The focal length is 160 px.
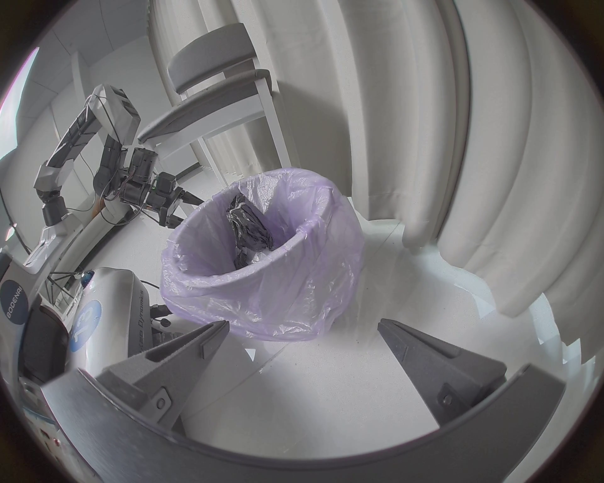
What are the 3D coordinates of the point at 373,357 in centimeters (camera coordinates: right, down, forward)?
(12.7, 20.5, 23.9)

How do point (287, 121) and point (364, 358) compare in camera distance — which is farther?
point (287, 121)

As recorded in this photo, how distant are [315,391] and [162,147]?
62.7cm

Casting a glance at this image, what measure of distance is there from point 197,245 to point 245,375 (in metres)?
0.266

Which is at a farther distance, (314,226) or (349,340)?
(349,340)

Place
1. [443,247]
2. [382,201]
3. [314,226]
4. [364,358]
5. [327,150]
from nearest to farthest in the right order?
[314,226], [364,358], [443,247], [382,201], [327,150]

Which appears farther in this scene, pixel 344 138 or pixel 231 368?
pixel 344 138

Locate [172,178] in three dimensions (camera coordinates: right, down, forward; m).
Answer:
(-0.279, -0.137, 0.282)

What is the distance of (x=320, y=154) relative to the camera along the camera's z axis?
0.455 meters

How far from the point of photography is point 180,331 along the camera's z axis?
31.1 cm

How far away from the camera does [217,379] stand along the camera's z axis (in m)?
0.252

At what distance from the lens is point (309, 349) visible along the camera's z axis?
0.280 metres

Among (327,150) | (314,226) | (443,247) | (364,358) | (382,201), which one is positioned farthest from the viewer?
(327,150)

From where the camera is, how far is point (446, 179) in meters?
0.204

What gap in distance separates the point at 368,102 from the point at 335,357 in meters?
0.478

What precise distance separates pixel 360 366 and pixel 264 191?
13.66 inches

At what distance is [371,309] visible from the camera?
30.1 centimetres

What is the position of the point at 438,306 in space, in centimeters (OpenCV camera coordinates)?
(27.5, 12.9, 25.5)

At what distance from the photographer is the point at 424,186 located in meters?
0.231

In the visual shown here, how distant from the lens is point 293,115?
38.4 centimetres

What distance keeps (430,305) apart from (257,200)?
39.1 centimetres

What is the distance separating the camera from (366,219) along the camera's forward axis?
0.433 meters

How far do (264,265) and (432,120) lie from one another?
0.292 meters
